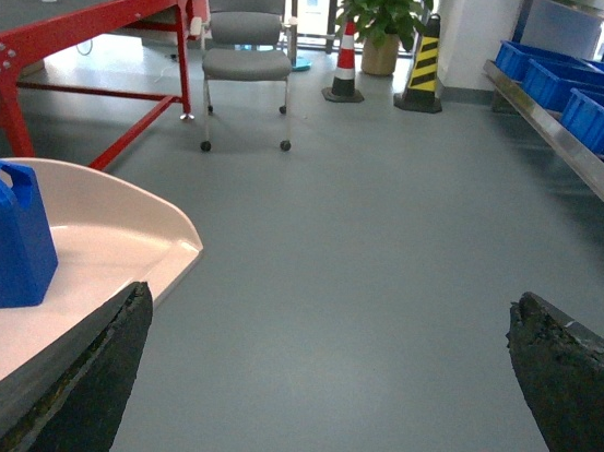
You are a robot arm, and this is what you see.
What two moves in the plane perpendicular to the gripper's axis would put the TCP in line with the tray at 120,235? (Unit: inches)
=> Left: 5.6 in and down: 4.8 in.
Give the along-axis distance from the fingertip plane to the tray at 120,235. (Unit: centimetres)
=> About 19.8 cm.
